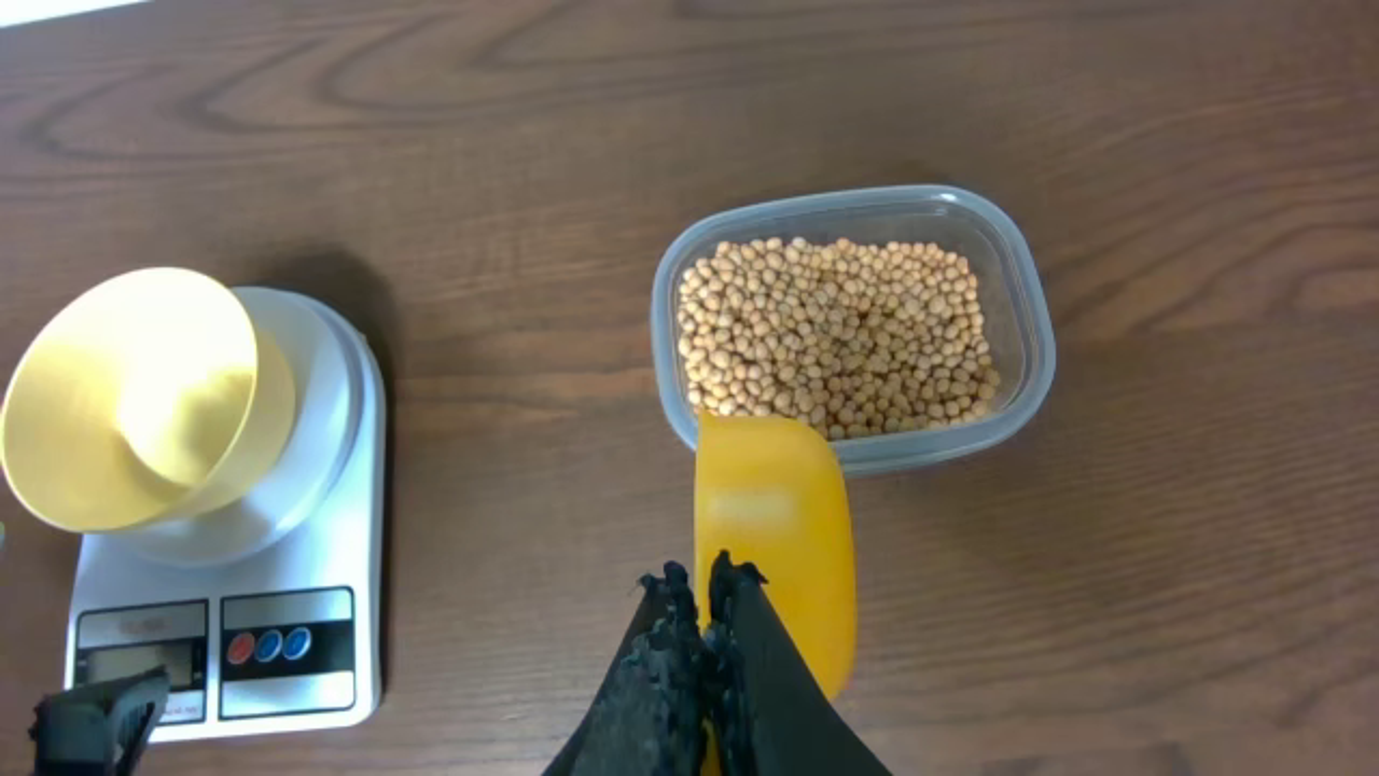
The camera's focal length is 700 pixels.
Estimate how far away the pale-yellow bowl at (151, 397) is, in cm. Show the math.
True size ≈ 11.1 cm
Opposite edges: (118, 276), (165, 515)
Size in the image = sqrt((165 - 118)^2 + (515 - 276)^2) = 244 px
Distance = focal length * true size / size in the image = 700 * 11.1 / 244 = 31.8 cm
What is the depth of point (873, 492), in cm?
33.7
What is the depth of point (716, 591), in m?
0.085
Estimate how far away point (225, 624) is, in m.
0.329
